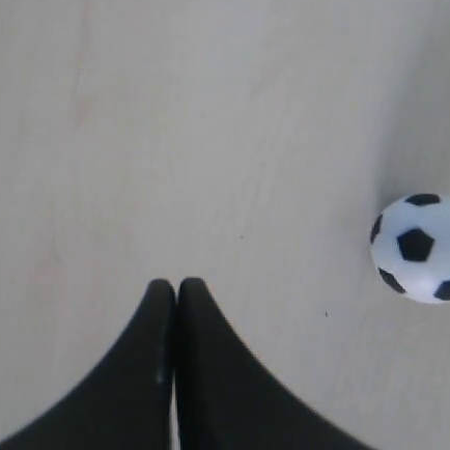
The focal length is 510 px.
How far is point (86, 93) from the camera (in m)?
0.168
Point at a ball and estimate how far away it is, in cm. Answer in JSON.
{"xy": [428, 248], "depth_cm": 15.6}
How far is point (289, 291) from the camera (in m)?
0.184
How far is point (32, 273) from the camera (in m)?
0.171
